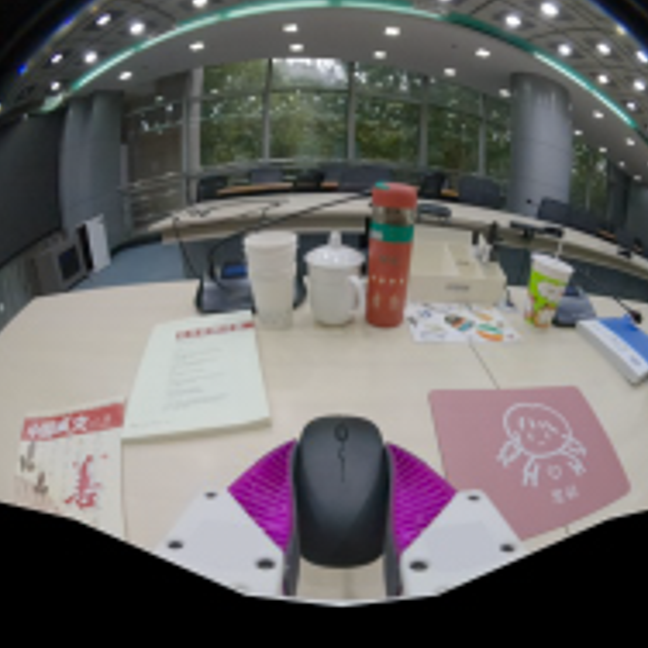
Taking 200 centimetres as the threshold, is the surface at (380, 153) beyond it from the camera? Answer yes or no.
yes
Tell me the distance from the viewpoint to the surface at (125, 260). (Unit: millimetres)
Roughly 3571 millimetres.
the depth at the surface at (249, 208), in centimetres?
About 167.2 centimetres.
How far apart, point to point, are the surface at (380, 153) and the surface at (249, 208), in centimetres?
Around 391.2 centimetres.
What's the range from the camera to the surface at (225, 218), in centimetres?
It's about 149.9 centimetres away.
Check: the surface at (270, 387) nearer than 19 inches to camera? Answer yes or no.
yes
